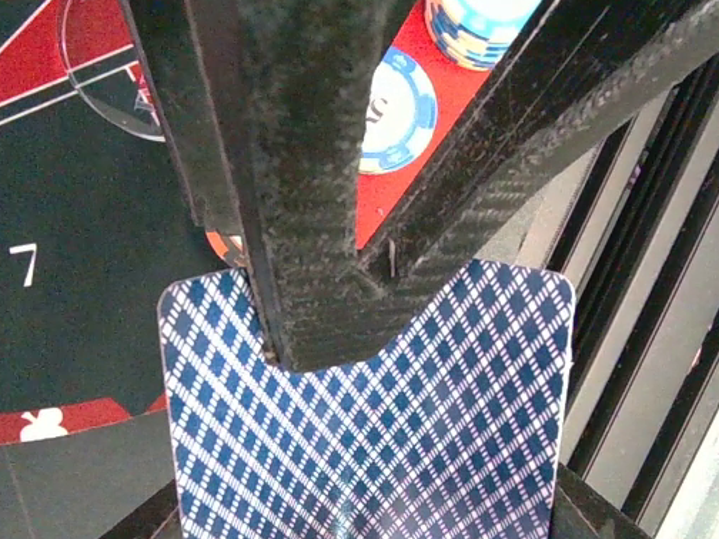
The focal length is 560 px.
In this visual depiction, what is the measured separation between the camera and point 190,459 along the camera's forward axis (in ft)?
0.231

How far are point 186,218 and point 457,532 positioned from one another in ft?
0.459

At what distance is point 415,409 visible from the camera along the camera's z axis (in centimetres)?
7.7

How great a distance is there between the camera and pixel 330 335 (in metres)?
0.070

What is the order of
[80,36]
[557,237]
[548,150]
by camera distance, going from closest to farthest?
[548,150], [80,36], [557,237]

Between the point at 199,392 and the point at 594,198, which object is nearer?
the point at 199,392

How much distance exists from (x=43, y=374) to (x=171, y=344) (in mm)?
144

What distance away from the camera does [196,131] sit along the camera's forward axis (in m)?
0.086

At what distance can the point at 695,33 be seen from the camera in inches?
2.09

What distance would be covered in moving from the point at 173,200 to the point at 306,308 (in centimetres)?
13.6

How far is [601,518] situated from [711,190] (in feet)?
0.614

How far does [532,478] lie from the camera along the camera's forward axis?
7.5 centimetres

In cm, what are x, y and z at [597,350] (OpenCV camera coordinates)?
(9.0, 3.0, 20.7)

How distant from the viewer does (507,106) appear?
6.3 centimetres

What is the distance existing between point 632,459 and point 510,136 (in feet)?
0.641

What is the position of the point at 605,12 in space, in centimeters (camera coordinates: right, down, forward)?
(2.5, -2.6, 5.7)

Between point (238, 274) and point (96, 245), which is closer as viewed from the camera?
point (238, 274)

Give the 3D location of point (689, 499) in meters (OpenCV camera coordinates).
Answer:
(0.131, 0.092, 0.213)

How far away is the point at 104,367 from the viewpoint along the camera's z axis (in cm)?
18.6

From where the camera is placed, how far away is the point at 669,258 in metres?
0.210

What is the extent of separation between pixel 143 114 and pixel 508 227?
0.419 feet

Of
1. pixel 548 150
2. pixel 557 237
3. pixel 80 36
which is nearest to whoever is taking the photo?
pixel 548 150

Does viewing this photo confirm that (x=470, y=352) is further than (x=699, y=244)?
No
